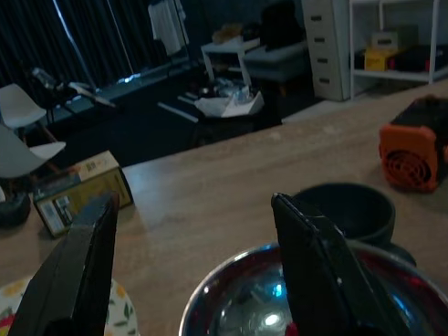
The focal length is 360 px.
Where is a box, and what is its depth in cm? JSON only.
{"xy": [60, 194], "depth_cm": 51.8}
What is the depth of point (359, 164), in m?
0.470
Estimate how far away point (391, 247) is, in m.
0.269
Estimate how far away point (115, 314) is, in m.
0.290
